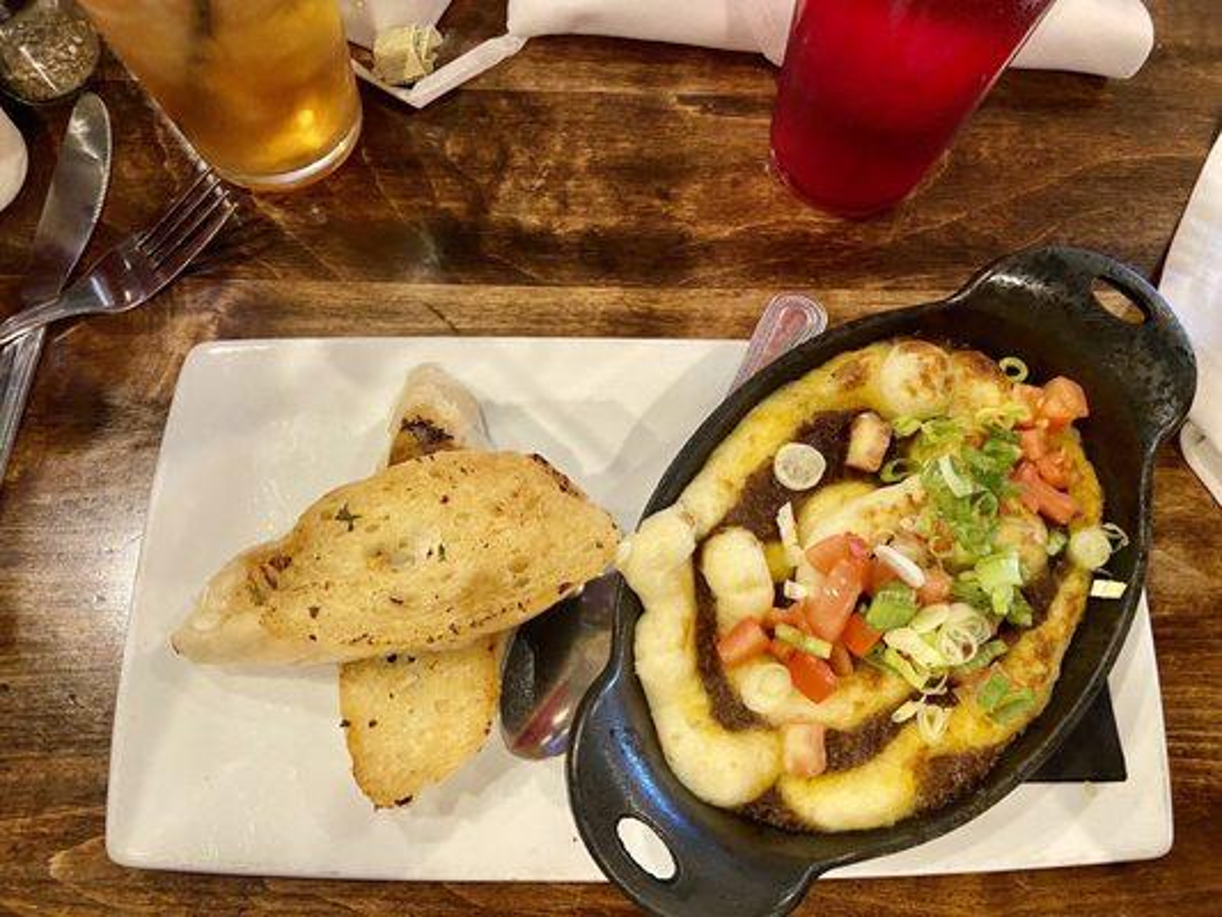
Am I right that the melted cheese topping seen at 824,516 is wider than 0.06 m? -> yes
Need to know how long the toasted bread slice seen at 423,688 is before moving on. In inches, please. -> Roughly 5.4 in.
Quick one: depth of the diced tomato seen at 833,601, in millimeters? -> Depth: 550 mm.
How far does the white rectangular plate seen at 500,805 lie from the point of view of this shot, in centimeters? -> Depth: 58.9 cm.
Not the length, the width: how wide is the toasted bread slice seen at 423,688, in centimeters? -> 4.9 cm or so.
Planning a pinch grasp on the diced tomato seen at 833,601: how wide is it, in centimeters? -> Around 1.2 cm across.
